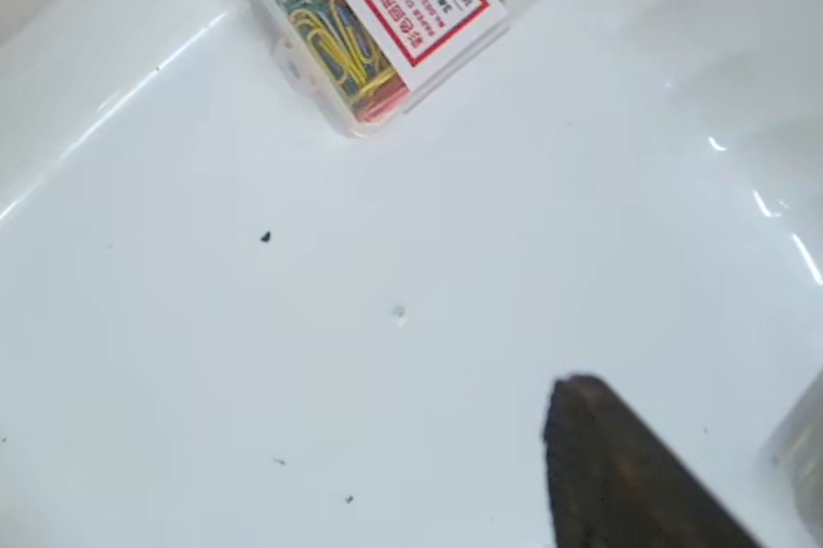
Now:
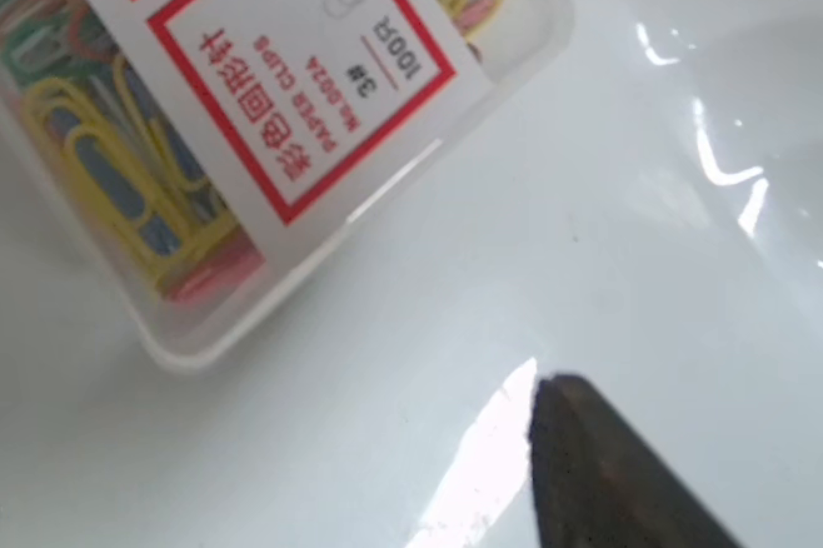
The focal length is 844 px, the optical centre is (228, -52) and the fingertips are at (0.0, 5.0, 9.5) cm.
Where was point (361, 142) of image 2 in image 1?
[446, 32]
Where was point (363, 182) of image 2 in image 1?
[450, 52]
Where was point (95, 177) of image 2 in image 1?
[321, 55]
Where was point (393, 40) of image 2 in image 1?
out of view
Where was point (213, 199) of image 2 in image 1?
[379, 61]
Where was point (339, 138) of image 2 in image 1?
[436, 30]
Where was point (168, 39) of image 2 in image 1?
out of view
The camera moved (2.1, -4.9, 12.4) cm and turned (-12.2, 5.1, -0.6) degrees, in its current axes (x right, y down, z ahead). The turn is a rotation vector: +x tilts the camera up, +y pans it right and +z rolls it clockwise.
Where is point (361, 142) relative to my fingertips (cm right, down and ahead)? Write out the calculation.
In image 1: (446, 32)
Lens distortion: small
Corrected for the turn = (446, 32) rotated by (12.2, -5.1, 0.6) degrees = (367, -147)
Shift in y = -147 - 142 = -289 px
Pixels from centre = -147 - (-52) = -95 px
Depth = (focal length · move down - pixels from centre · move ahead) / shift = (844 · (-4.9) - (-95) · 12.4) / (-289) = (-4135.6 - (-1178)) / (-289) = -2957.6 / (-289) = 10.2 cm
Right of the camera = (x - centre x) · depth / focal length = (361 - 228) · 10.2 / 844 = 1.6 cm
Down from the camera = (y - centre y) · depth / focal length = (142 - (-52)) · 10.2 / 844 = 2.3 cm
From the fingertips = (right, down, depth) - fingertips = (1.6, 2.3, 10.2) - (0.0, 5.0, 9.5) = (1.6, -2.7, 0.7) cm
Between the fingers? no
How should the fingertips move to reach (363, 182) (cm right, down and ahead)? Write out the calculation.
In image 1: (450, 52)
Lens distortion: small
Corrected for the turn = (450, 52) rotated by (12.2, -5.1, 0.6) degrees = (370, -127)
Shift in y = -127 - 182 = -309 px
Pixels from centre = -127 - (-52) = -75 px
Depth = (focal length · move down - pixels from centre · move ahead) / shift = (844 · (-4.9) - (-75) · 12.4) / (-309) = (-4135.6 - (-930)) / (-309) = -3205.6 / (-309) = 10.4 cm
Right of the camera ≈ 1.7 cm
Down from the camera ≈ 2.7 cm
From the fingertips = (right, down, depth) - fingertips = (1.7, 2.7, 10.4) - (0.0, 5.0, 9.5) = (1.7, -2.3, 0.9) cm
Between the fingers? no
